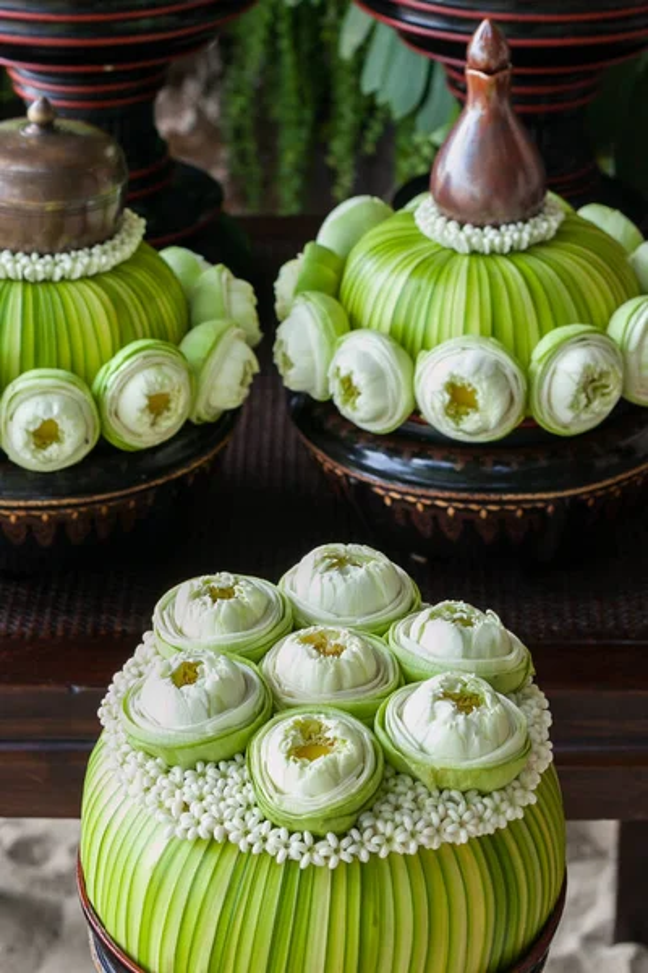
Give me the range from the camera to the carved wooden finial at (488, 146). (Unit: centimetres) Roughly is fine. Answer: 147 centimetres
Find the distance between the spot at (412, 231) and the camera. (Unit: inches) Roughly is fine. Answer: 61 inches
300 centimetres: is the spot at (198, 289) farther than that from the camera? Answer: no
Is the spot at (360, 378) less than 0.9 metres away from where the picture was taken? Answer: no
